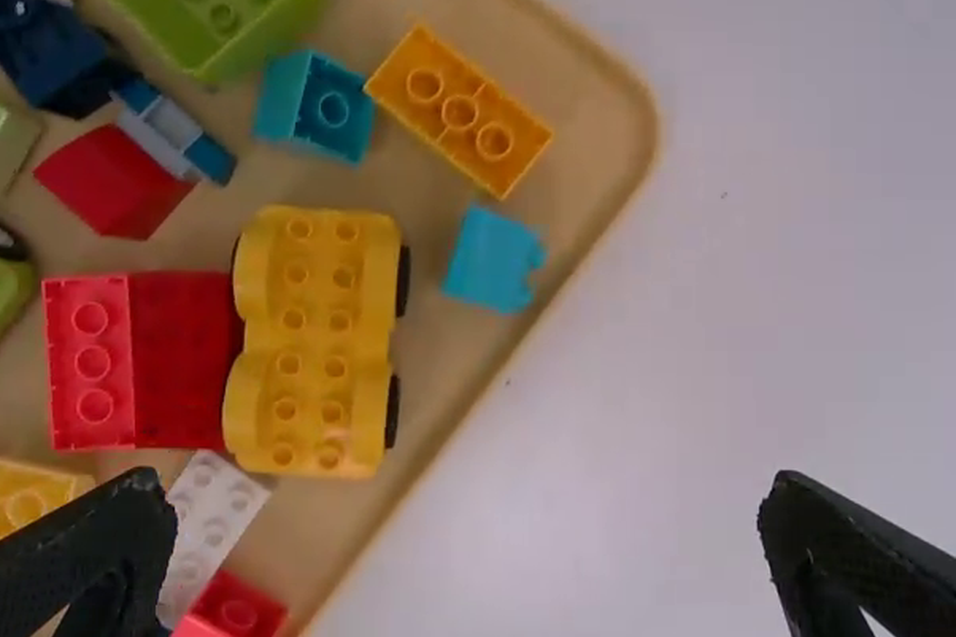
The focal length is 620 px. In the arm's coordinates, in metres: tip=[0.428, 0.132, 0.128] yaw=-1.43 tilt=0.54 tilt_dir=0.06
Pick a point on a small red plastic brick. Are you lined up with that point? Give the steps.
Small red plastic brick: pixel (239, 617)
Where the gripper would land: (445, 399)
Gap right in the picture: about -0.078 m
Gap up in the picture: about -0.080 m
Picture right, in the arm's axes = (cos(yaw), sin(yaw)) = (cos(-1.43), sin(-1.43)) = (0.140, -0.990)
Picture up, in the arm's axes = (-sin(yaw), cos(yaw)) = (0.990, 0.140)
Move = gap right * picture right + gap up * picture up = -0.078 * (0.140, -0.990) + (-0.080) * (0.990, 0.140) = (-0.090, 0.066) m
Goal = tip + move = (0.428, 0.132) + (-0.090, 0.066) = (0.338, 0.198) m
Length of the move = sqrt((-0.090)^2 + 0.066^2) = 0.112 m
Lined up (within 0.02 m)? 0.112 >= 0.02, so no
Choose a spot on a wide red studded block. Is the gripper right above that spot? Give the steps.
Wide red studded block: pixel (140, 358)
Where the gripper would land: (445, 399)
Gap right in the picture: about -0.111 m
Gap up in the picture: about 0.018 m
Picture right, in the arm's axes = (cos(yaw), sin(yaw)) = (cos(-1.43), sin(-1.43)) = (0.140, -0.990)
Picture up, in the arm's axes = (-sin(yaw), cos(yaw)) = (0.990, 0.140)
Move = gap right * picture right + gap up * picture up = -0.111 * (0.140, -0.990) + 0.018 * (0.990, 0.140) = (0.002, 0.112) m
Goal = tip + move = (0.428, 0.132) + (0.002, 0.112) = (0.430, 0.244) m
Length of the move = sqrt(0.002^2 + 0.112^2) = 0.112 m
Lined up (within 0.02 m)? 0.112 >= 0.02, so no
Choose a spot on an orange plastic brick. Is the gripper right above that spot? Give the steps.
Orange plastic brick: pixel (459, 110)
Where the gripper would land: (445, 399)
Gap right in the picture: about 0.005 m
Gap up in the picture: about 0.106 m
Picture right, in the arm's axes = (cos(yaw), sin(yaw)) = (cos(-1.43), sin(-1.43)) = (0.140, -0.990)
Picture up, in the arm's axes = (-sin(yaw), cos(yaw)) = (0.990, 0.140)
Move = gap right * picture right + gap up * picture up = 0.005 * (0.140, -0.990) + 0.106 * (0.990, 0.140) = (0.106, 0.010) m
Goal = tip + move = (0.428, 0.132) + (0.106, 0.010) = (0.534, 0.142) m
Length of the move = sqrt(0.106^2 + 0.010^2) = 0.106 m
Lined up (within 0.02 m)? 0.106 >= 0.02, so no
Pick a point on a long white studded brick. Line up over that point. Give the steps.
Long white studded brick: pixel (213, 521)
Where the gripper would land: (445, 399)
Gap right in the picture: about -0.088 m
Gap up in the picture: about -0.045 m
Picture right, in the arm's axes = (cos(yaw), sin(yaw)) = (cos(-1.43), sin(-1.43)) = (0.140, -0.990)
Picture up, in the arm's axes = (-sin(yaw), cos(yaw)) = (0.990, 0.140)
Move = gap right * picture right + gap up * picture up = -0.088 * (0.140, -0.990) + (-0.045) * (0.990, 0.140) = (-0.057, 0.081) m
Goal = tip + move = (0.428, 0.132) + (-0.057, 0.081) = (0.371, 0.213) m
Length of the move = sqrt((-0.057)^2 + 0.081^2) = 0.099 m
Lined up already (within 0.02 m)? 0.099 >= 0.02, so no
